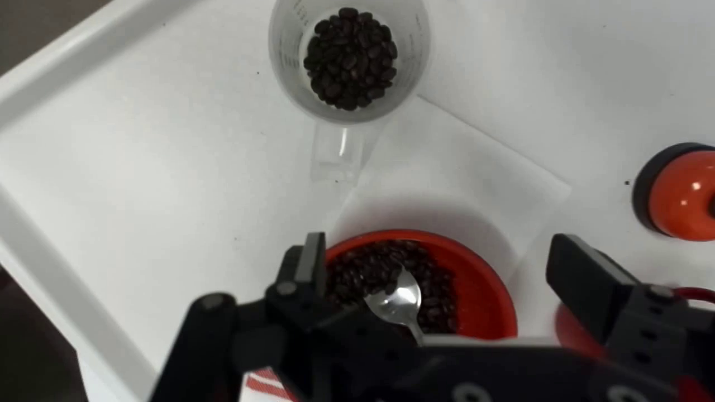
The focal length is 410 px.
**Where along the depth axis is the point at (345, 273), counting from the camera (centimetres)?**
approx. 30.3 cm

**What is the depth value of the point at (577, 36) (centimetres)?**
approx. 28.8 cm

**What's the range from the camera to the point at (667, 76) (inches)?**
approx. 11.8 in

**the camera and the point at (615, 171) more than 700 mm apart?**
no

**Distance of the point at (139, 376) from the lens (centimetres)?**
approx. 34.4 cm

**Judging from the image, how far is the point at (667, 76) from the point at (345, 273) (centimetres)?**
approx. 27.6 cm

